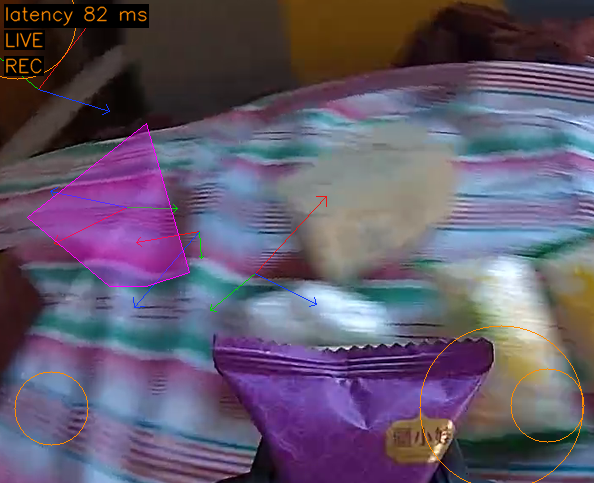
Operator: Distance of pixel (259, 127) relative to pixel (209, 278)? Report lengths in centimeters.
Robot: 23.7
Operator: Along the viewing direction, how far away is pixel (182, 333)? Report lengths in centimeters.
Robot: 28.2
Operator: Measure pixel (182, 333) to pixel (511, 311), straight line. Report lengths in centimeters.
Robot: 17.3
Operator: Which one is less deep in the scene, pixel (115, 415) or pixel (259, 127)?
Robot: pixel (115, 415)
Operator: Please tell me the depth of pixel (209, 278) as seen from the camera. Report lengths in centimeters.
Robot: 31.2
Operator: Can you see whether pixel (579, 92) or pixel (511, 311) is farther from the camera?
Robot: pixel (579, 92)
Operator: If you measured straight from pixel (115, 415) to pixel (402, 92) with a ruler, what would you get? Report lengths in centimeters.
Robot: 34.1
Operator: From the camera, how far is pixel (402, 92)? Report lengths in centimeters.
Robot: 43.6
